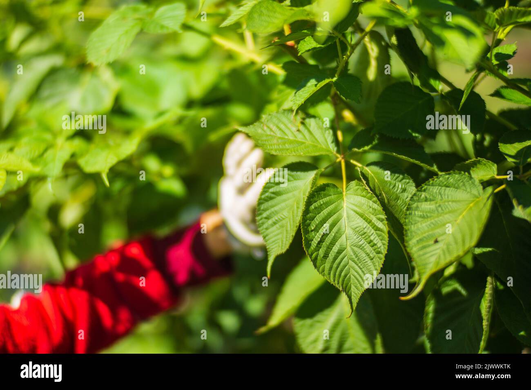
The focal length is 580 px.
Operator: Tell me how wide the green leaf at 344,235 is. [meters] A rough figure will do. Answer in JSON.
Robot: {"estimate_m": 0.07}
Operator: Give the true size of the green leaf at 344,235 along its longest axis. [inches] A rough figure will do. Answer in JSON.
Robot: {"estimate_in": 4}
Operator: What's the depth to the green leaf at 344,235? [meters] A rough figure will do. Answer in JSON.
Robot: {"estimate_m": 0.52}
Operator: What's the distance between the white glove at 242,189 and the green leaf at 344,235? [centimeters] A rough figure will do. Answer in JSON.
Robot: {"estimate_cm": 27}
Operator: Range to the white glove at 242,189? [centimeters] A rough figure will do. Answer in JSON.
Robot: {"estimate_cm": 77}
